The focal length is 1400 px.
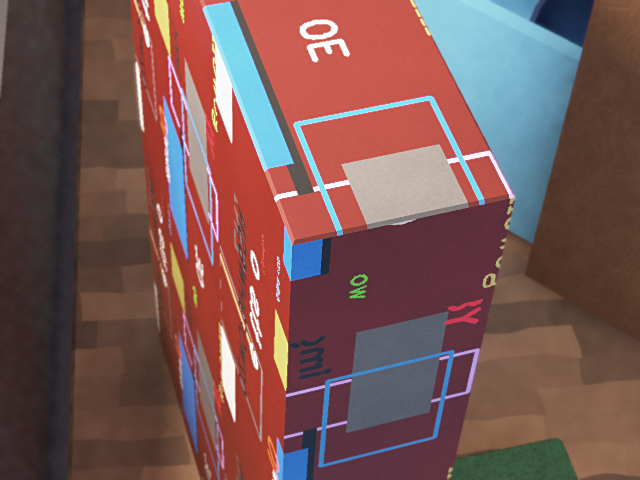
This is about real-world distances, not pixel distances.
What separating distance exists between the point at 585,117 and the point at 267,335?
0.265 meters

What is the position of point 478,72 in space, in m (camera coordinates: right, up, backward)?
(0.071, 0.075, -0.625)

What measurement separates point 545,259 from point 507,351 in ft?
0.155

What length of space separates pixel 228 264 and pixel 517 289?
0.299 m

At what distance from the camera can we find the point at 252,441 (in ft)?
1.400

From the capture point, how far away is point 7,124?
526 mm

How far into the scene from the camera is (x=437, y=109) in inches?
13.11

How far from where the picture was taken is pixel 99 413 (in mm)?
620

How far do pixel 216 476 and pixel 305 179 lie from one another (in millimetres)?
248

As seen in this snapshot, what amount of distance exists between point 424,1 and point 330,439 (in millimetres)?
291

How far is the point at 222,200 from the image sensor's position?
1.266 feet

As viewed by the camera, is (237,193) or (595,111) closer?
(237,193)

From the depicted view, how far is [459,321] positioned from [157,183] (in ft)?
0.667

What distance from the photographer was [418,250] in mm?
322

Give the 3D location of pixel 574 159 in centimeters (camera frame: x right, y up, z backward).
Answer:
(10.9, 3.5, -60.3)

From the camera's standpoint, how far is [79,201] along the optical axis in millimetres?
696

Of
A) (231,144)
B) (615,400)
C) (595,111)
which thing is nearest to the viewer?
(231,144)

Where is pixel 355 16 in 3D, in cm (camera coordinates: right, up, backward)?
(0.9, 5.6, -35.2)

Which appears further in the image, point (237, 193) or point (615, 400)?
point (615, 400)

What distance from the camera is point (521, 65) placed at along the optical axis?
60.6cm

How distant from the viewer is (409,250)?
32.1cm

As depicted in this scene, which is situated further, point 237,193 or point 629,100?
point 629,100

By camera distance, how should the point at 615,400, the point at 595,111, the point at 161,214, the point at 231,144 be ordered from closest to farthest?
the point at 231,144 → the point at 161,214 → the point at 595,111 → the point at 615,400
